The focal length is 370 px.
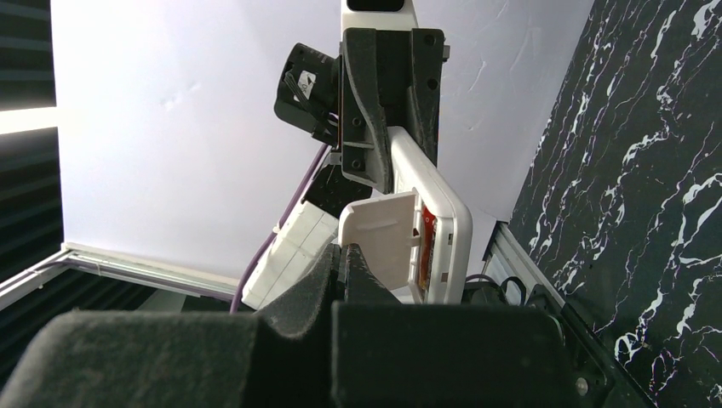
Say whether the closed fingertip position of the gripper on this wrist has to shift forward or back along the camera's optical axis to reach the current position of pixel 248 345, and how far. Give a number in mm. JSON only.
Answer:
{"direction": "back", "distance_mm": 114}

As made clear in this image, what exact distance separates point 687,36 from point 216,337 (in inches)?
21.85

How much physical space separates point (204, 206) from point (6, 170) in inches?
85.90

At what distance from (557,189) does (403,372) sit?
63.9 centimetres

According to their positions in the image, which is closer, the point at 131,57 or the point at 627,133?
the point at 627,133

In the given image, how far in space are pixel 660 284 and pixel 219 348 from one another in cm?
45.3

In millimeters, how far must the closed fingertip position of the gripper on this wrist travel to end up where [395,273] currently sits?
25

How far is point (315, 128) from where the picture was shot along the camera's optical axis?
34.7 centimetres

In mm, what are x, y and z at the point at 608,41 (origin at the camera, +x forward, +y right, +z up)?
(539, 364, 247)

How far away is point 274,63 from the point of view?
2.249 feet

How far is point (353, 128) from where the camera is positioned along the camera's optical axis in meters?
0.257

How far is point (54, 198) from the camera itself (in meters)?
2.531

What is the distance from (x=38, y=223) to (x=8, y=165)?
1.651ft

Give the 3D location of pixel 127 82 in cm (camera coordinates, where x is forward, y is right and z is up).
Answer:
(71.4, -45.8, 24.6)

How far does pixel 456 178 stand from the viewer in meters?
0.741

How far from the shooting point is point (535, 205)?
0.642 meters

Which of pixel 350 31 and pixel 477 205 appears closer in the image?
pixel 350 31

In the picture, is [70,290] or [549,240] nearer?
[549,240]

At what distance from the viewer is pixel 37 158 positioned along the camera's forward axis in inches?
90.85

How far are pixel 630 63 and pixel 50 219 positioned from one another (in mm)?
3276

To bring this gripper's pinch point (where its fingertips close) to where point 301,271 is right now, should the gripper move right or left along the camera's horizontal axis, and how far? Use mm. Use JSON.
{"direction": "left", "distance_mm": 60}

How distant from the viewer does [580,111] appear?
1.870ft

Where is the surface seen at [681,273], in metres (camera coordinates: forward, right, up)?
(0.340, 0.298, -0.061)

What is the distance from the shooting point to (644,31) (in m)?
0.467

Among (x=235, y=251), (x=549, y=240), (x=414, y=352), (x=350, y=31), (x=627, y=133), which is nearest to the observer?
(x=414, y=352)

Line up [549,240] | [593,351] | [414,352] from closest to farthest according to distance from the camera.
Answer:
[414,352], [593,351], [549,240]

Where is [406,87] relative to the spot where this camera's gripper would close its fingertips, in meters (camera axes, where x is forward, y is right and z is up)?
(0.106, 0.039, 0.101)
